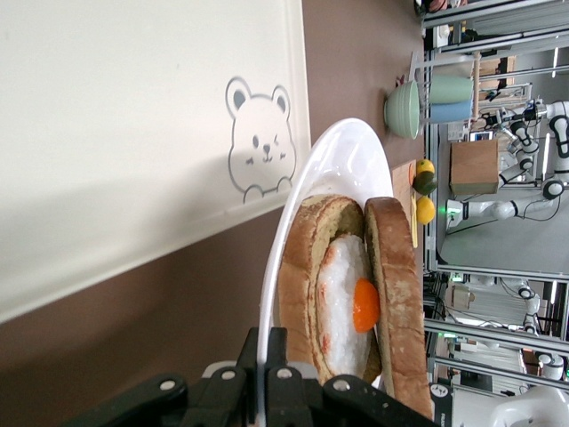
> What distance separates the surface at (139, 176) from the camera in mm?
It's about 195mm away.
> Let me check the distance from the surface at (4, 133) to the fried egg at (349, 302). Give it in mm.
I'd say 181mm.
> What is the depth value of the fried egg at (349, 302) in mm?
196mm from the camera.
> Identify the one closer to the camera: the surface at (90, 243) or the surface at (345, 407).
The surface at (345, 407), by the look of it.
> Can you tell how far the surface at (345, 318) is from the camera in mm?
192mm or so.
